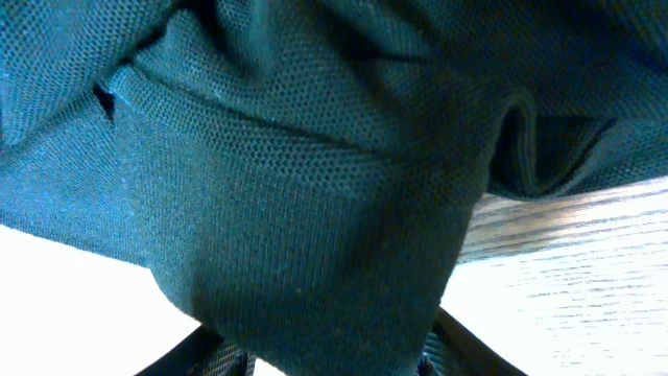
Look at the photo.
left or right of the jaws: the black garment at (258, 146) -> left
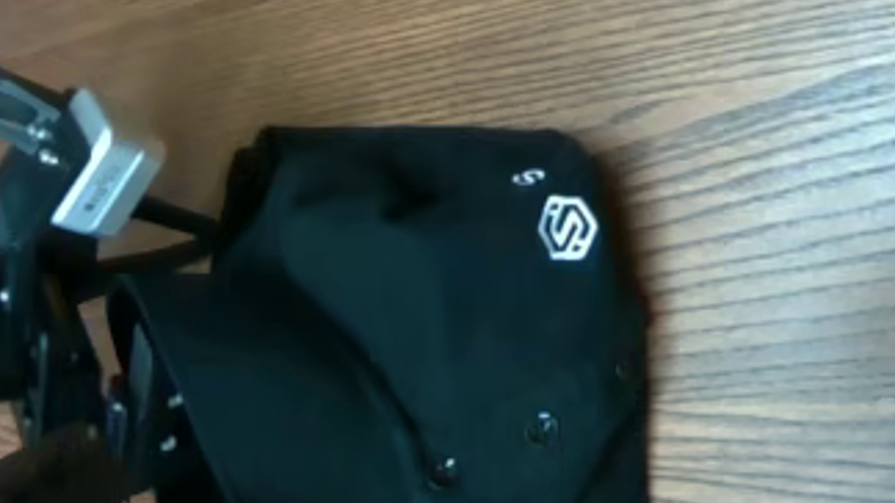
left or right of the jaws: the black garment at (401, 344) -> left
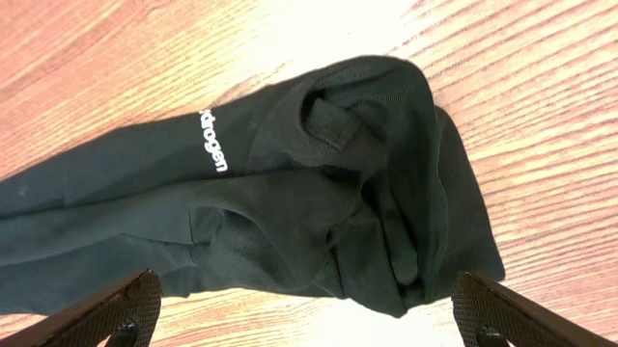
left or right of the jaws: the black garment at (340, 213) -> right
